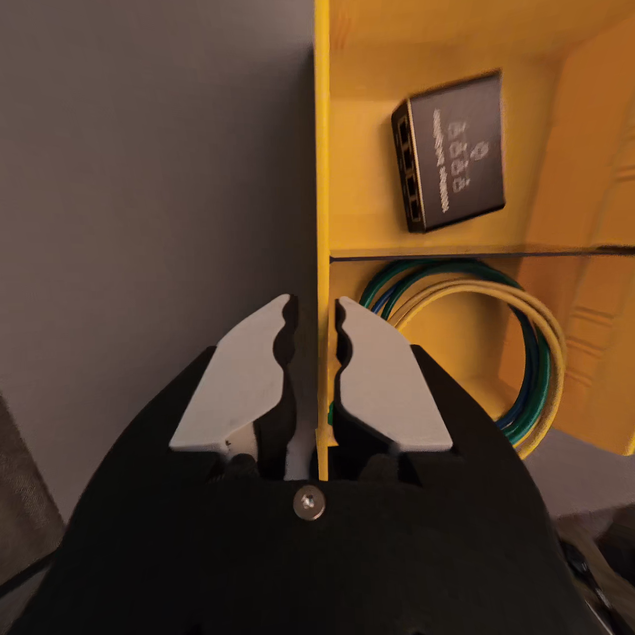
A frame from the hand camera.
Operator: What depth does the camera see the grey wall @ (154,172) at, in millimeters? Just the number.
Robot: 183
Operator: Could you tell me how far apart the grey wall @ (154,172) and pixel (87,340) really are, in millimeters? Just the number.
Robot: 141
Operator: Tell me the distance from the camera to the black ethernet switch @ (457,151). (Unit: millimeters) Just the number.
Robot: 175
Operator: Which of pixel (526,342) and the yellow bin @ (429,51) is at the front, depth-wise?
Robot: yellow bin @ (429,51)
